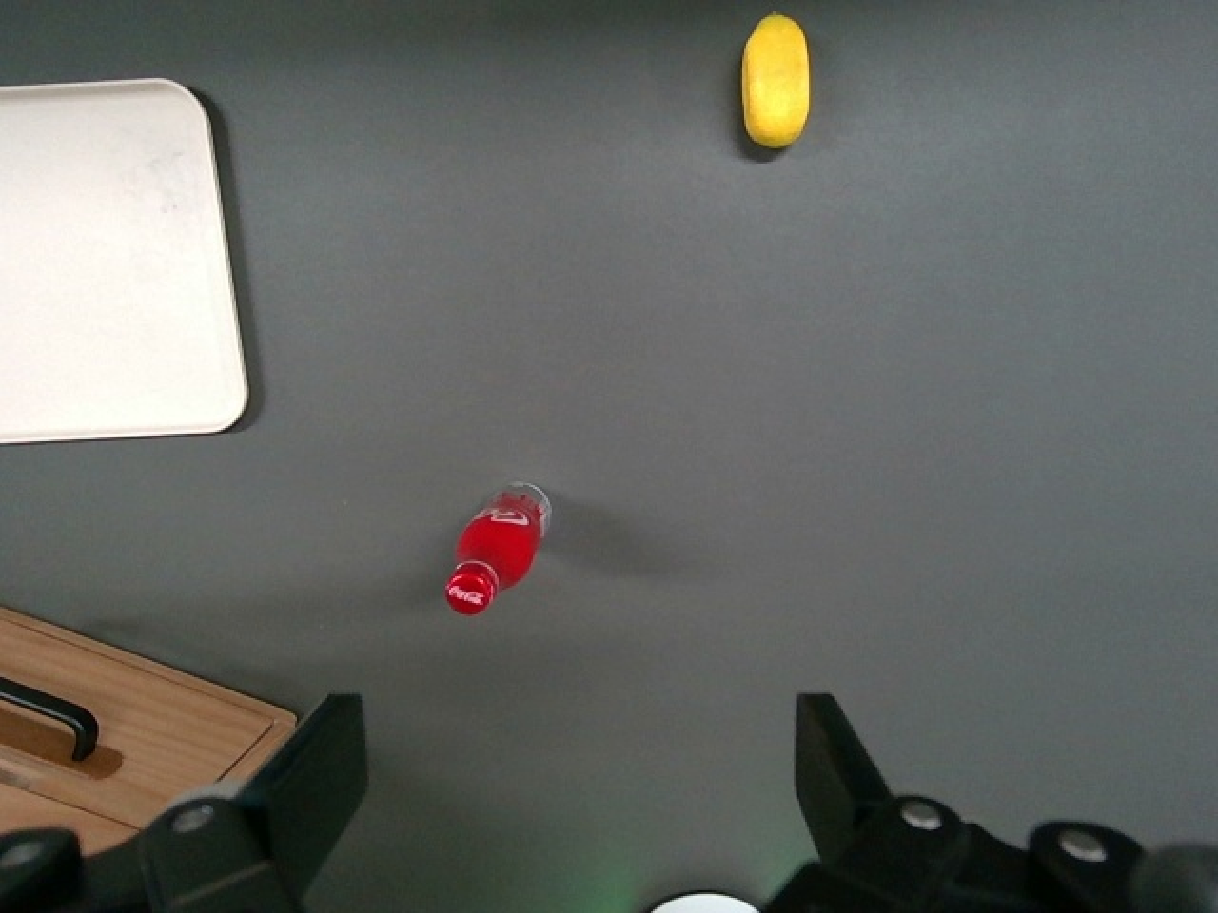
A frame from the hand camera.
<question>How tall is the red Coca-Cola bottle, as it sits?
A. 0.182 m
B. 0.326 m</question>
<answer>A.</answer>
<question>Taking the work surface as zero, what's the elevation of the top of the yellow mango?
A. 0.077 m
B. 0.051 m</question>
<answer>B.</answer>
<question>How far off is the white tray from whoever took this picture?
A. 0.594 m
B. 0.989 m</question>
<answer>A.</answer>
